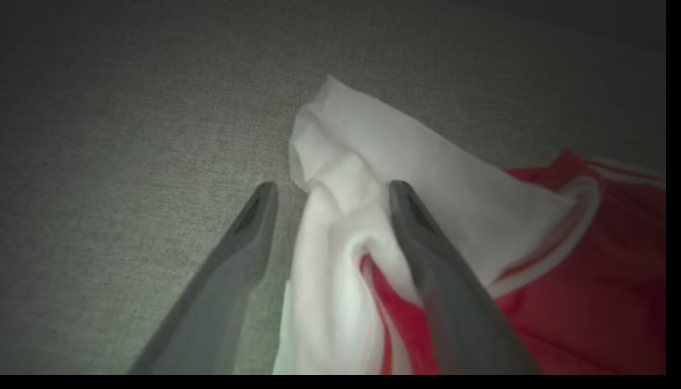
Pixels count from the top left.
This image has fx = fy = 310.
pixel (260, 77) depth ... 12.8 cm
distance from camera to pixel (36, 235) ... 9.9 cm
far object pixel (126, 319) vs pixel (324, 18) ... pixel (324, 18)
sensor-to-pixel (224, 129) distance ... 11.8 cm
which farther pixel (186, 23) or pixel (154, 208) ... pixel (186, 23)
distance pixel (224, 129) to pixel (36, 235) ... 7.3 cm
